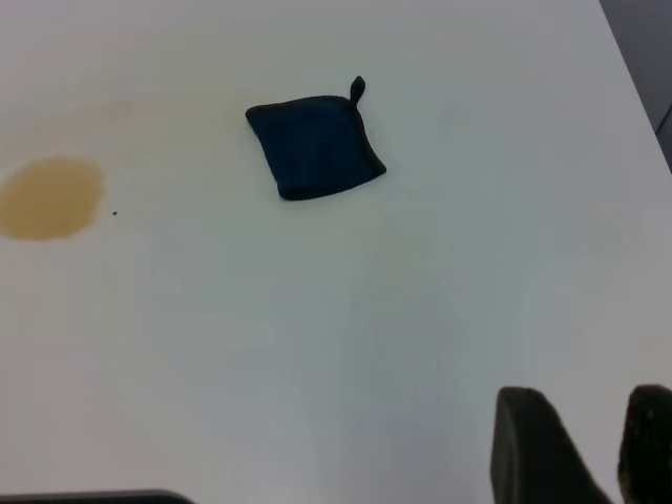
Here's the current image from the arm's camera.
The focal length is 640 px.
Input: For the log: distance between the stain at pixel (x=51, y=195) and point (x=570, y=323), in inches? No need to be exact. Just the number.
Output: 18
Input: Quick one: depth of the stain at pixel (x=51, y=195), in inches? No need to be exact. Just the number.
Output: 23
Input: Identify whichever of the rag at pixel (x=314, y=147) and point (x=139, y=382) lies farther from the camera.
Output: rag at pixel (x=314, y=147)
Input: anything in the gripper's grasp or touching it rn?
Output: No, nothing
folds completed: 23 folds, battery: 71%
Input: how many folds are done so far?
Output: 23 folds
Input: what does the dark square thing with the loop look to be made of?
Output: Fabric
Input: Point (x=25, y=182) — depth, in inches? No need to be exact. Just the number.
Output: 24
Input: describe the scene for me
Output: A pale, whitish surface fills most of the view, with a dark navy square of cloth with a small loop at one corner lying near the top. There's a tan roundish patch at the left with a tiny dark speck beside it. Black gripper parts show at the bottom right, and another dark shape is at the bottom left edge.
